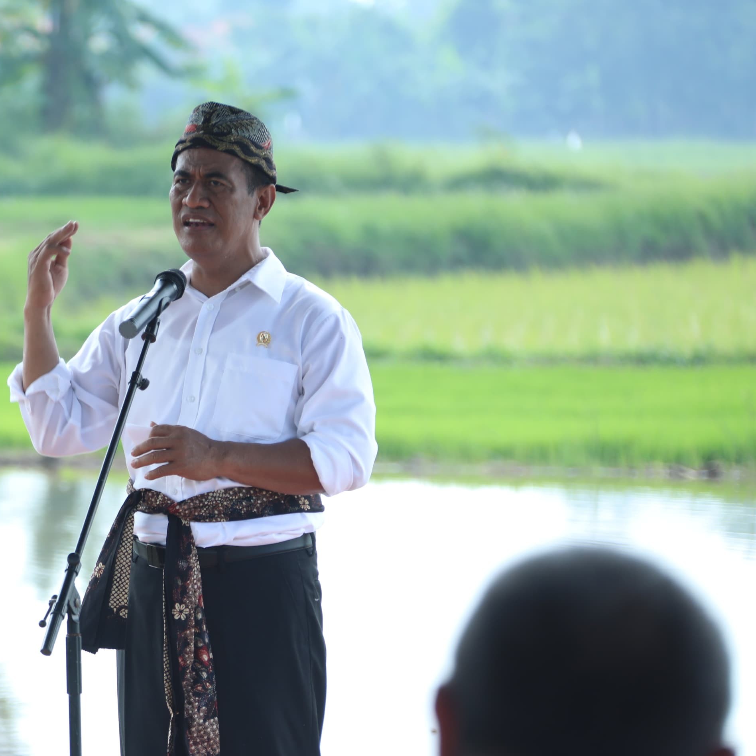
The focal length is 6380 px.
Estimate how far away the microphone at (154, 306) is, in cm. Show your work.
Opposite edges: (178, 269), (125, 338)
Actual size across the line of sight ≈ 14.0 cm
Size in the image = √((178 − 125)² + (338 − 269)²) = 87 px
Distance from the camera = focal length × actual size ÷ size in the image = 6380 × 14.0 ÷ 87 = 1026.7 cm
